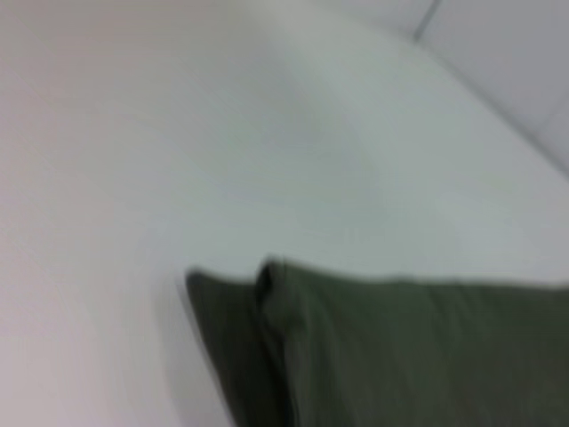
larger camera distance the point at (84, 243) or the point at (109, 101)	point at (109, 101)
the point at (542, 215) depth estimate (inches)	28.9
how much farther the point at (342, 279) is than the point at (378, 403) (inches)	3.0
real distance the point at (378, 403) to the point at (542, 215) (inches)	20.6
